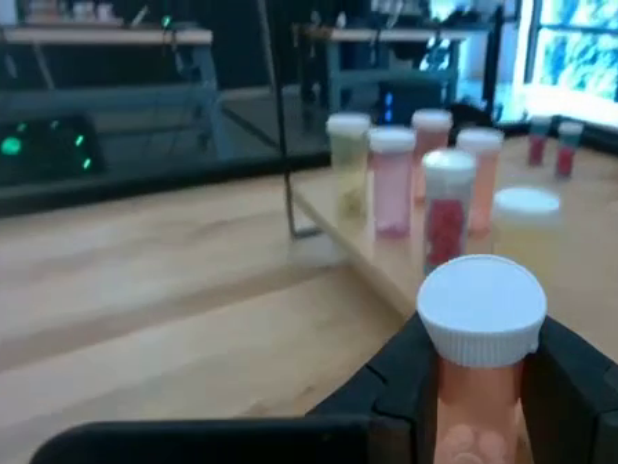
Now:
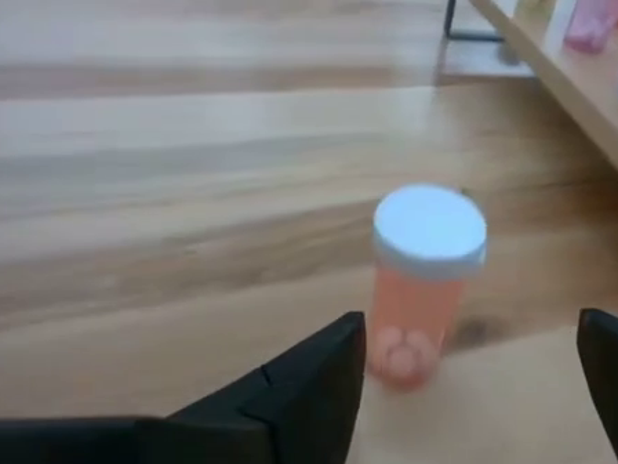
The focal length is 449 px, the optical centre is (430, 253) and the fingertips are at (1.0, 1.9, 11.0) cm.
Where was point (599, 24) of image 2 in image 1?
[400, 214]
